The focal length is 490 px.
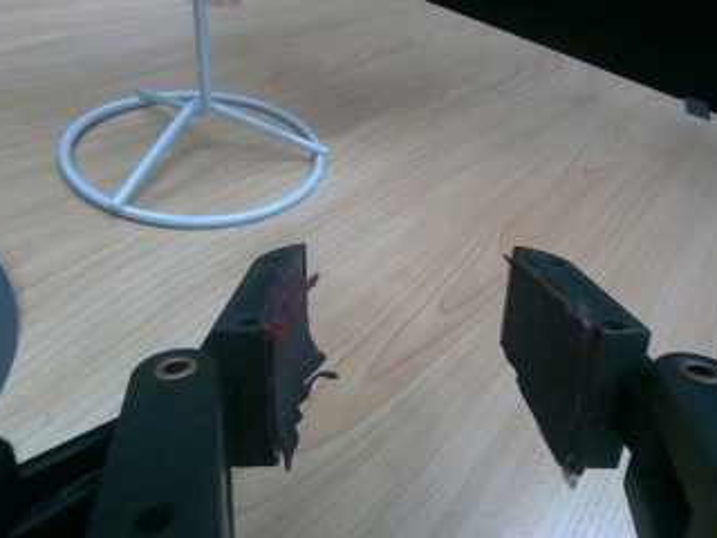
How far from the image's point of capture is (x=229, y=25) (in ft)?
1.407

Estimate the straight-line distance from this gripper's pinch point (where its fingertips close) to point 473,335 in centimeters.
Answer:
10.0

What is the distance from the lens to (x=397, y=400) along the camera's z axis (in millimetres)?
176

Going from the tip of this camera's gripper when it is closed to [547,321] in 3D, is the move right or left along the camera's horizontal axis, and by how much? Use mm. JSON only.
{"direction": "right", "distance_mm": 24}

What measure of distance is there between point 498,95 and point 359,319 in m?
0.289

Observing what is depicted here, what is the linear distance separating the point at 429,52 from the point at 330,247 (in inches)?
12.20

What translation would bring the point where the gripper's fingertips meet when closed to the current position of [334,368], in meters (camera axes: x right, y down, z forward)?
(-0.019, 0.030, 0.068)

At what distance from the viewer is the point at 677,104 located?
463 millimetres

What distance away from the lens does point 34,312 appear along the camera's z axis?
17.9cm

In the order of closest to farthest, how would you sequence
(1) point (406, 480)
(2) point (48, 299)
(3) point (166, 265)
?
(1) point (406, 480) → (2) point (48, 299) → (3) point (166, 265)

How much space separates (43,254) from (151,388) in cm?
17.0

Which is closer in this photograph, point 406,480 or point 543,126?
point 406,480

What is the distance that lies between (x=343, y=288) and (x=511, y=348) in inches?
4.49

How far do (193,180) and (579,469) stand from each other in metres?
0.225

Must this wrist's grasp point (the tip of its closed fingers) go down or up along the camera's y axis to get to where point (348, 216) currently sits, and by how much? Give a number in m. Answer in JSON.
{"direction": "up", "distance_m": 0.035}

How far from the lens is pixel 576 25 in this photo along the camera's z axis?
1199 millimetres

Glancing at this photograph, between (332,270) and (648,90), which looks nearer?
(332,270)

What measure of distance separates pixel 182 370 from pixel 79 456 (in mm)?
17

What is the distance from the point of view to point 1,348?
0.162 meters

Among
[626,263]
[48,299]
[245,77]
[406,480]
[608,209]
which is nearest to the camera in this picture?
[406,480]

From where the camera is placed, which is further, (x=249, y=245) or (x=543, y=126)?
(x=543, y=126)

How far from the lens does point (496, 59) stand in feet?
1.559

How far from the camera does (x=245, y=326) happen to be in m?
0.077

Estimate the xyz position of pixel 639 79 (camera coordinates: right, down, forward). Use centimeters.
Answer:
(67.5, -45.4, 115.3)

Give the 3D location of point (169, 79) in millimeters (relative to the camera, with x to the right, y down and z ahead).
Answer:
(-130, -130, 336)

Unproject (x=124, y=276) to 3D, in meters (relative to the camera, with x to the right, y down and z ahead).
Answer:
(-0.095, 0.003, 0.198)

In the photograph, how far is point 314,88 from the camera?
35.9cm
